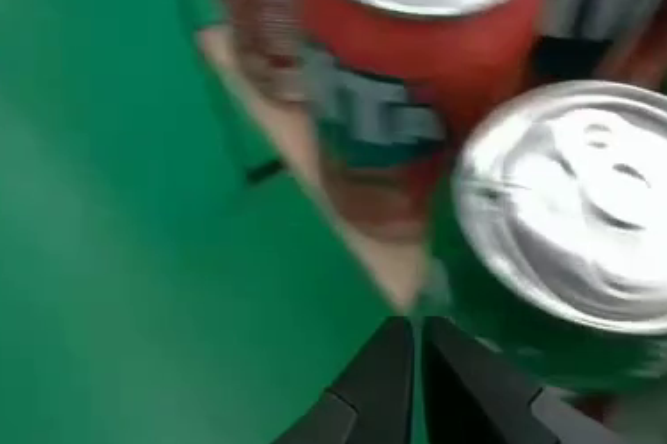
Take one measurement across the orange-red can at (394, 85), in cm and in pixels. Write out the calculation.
Physical size ≈ 5.9 cm
Opposite edges: (305, 85), (520, 85)
Apparent size = 520 − 305 = 215 px
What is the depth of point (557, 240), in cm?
10.4
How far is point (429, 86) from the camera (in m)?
0.14
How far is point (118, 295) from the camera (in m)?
0.38
